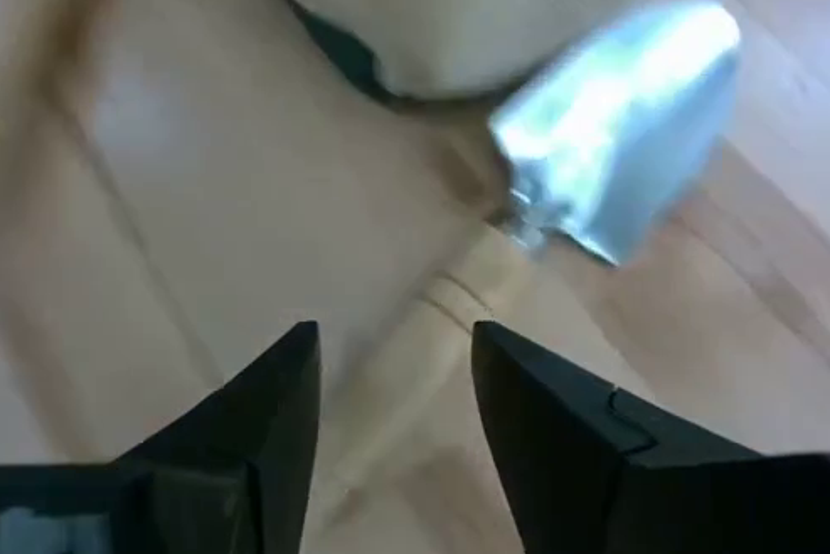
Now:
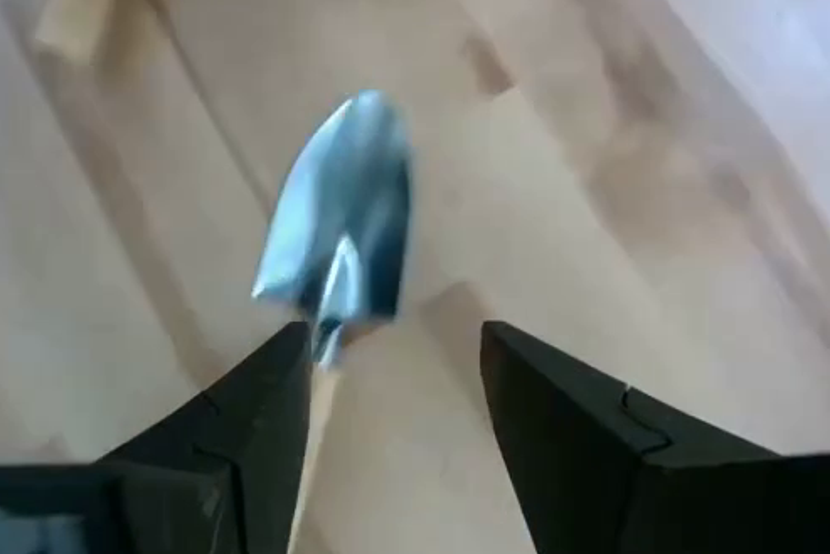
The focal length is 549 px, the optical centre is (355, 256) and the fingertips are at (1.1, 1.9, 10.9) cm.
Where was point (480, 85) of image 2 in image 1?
[450, 195]
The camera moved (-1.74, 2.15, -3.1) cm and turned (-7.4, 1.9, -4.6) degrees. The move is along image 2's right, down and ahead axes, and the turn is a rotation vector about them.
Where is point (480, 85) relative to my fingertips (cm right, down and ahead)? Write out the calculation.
Match in image 1: (450, 195)
Lens distortion: small
Corrected for the turn = (450, 195) rotated by (7.4, -1.9, 4.6) degrees = (441, 130)
Disparity in y = 130 - 85 = 45 px
Pixels from centre = 130 - 256 = -126 px
Depth = (focal length * move down - pixels from centre * move ahead) / disparity = (549 * 2.15 - (-126) * (-3.1)) / 45 = (1180.35 - 390.6) / 45 = 789.75 / 45 = 17.6 cm
Right of the camera = (x - centre x) * depth / focal length = (480 - 355) * 17.6 / 549 = 4.0 cm
Down from the camera = (y - centre y) * depth / focal length = (85 - 256) * 17.6 / 549 = -5.5 cm
From the fingertips = (right, down, depth) - fingertips = (4.0, -5.5, 17.6) - (1.1, 1.9, 10.9) = (2.9, -7.4, 6.7) cm
Is that point where the fingertips would close? no
